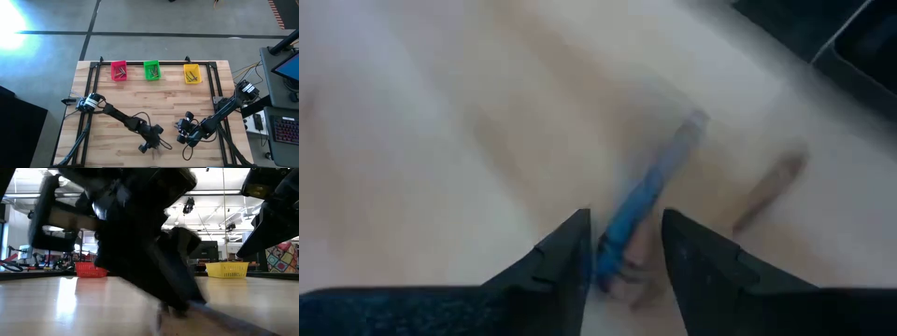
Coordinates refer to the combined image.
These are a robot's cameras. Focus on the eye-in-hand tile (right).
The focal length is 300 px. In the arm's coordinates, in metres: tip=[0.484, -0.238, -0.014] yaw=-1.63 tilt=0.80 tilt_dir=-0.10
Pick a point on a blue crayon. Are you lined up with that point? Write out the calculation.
Blue crayon: at (646, 195)
Going straight down, the gripper lands at: (628, 223)
Gap right in the picture ≈ 0.005 m
Gap up in the picture ≈ 0.005 m
Picture right, in the arm's axes = (cos(yaw), sin(yaw)) = (cos(-1.63), sin(-1.63)) = (-0.059, -0.998)
Picture up, in the arm's axes = (-sin(yaw), cos(yaw)) = (0.998, -0.059)
Move = gap right × picture right + gap up × picture up = 0.005 × (-0.059, -0.998) + 0.005 × (0.998, -0.059) = (0.005, -0.005) m
Target = tip + move = (0.484, -0.238) + (0.005, -0.005) = (0.489, -0.243) m
Distance to move = √(0.005² + (-0.005)²) = 0.007 m
Lined up (within 0.02 m)? 0.007 < 0.02, so yes
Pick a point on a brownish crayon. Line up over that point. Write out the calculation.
Brownish crayon: at (772, 190)
Going straight down, the gripper lands at: (628, 223)
Gap right in the picture ≈ 0.049 m
Gap up in the picture ≈ 0.009 m
Picture right, in the arm's axes = (cos(yaw), sin(yaw)) = (cos(-1.63), sin(-1.63)) = (-0.059, -0.998)
Picture up, in the arm's axes = (-sin(yaw), cos(yaw)) = (0.998, -0.059)
Move = gap right × picture right + gap up × picture up = 0.049 × (-0.059, -0.998) + 0.009 × (0.998, -0.059) = (0.006, -0.049) m
Target = tip + move = (0.484, -0.238) + (0.006, -0.049) = (0.490, -0.287) m
Distance to move = √(0.006² + (-0.049)²) = 0.049 m
Lined up to begin with (within 0.02 m)? 0.049 ≥ 0.02, so no
